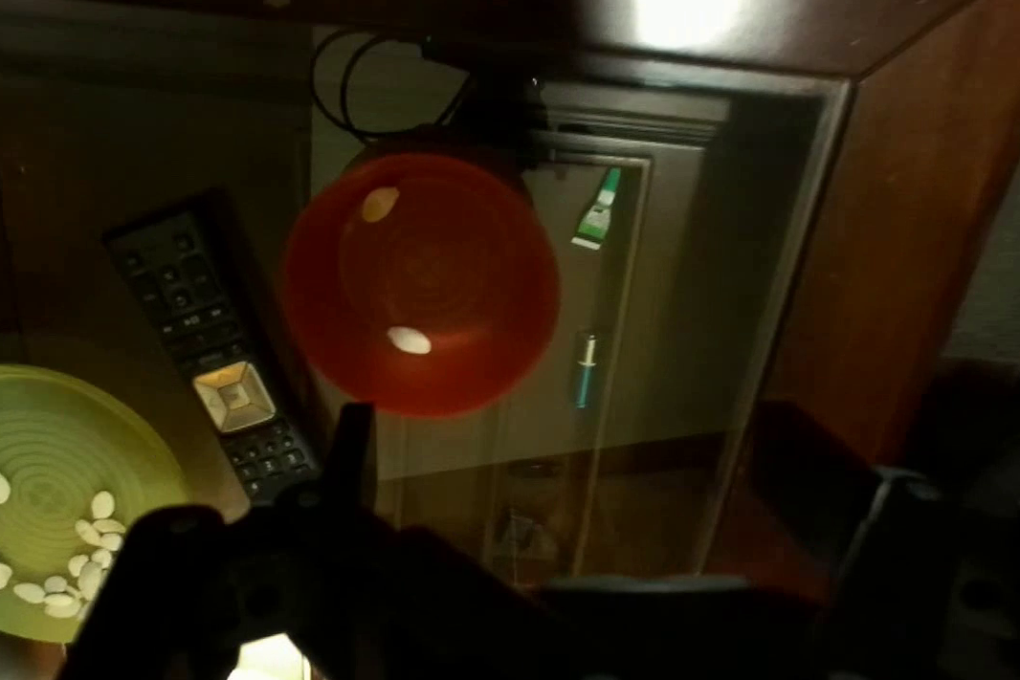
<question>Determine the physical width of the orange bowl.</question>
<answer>120 millimetres</answer>
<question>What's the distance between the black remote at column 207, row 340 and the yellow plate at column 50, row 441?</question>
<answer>132 millimetres</answer>
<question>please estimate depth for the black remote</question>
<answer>336 millimetres</answer>
